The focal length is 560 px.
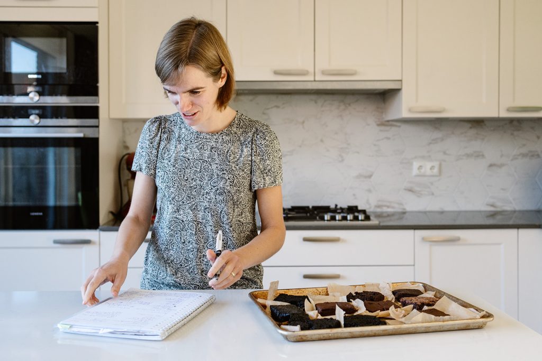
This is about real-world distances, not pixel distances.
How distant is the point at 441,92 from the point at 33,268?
7.04 feet

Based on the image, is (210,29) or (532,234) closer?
(210,29)

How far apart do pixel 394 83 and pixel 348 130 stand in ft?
1.44

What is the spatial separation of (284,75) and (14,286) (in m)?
1.63

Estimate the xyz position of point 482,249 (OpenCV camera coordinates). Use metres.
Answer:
(1.00, 0.33, 2.65)

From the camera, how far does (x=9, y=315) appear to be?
1.22 meters

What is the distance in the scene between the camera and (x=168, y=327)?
1.07 metres

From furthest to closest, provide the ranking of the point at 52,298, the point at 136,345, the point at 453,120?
1. the point at 453,120
2. the point at 52,298
3. the point at 136,345

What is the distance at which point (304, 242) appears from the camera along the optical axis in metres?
2.60

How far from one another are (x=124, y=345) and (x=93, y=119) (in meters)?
1.81

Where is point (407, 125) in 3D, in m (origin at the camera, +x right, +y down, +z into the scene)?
(0.77, -0.31, 3.16)

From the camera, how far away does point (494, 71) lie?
282 cm

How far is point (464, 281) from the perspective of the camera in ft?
8.71

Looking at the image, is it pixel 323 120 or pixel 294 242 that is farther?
pixel 323 120

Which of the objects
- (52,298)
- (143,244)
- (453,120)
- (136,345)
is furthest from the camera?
(453,120)

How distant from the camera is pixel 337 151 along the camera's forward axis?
316cm

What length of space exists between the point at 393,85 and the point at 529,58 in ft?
2.31

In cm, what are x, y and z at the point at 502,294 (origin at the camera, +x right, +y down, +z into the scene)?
(110, 55, 268)

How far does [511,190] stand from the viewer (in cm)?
320

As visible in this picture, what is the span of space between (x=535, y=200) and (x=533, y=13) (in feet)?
3.43

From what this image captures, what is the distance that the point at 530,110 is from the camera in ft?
9.23

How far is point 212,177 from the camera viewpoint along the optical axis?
1561 millimetres

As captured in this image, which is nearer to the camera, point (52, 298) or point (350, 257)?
point (52, 298)
